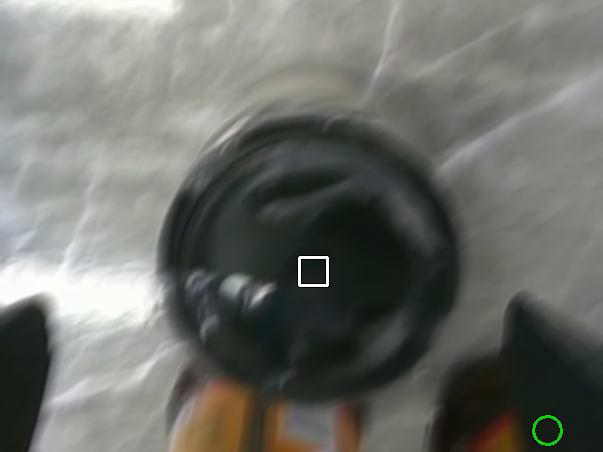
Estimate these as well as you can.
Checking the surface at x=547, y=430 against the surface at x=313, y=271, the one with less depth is the surface at x=547, y=430.
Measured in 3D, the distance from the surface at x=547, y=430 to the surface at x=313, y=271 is 5.4 centimeters.
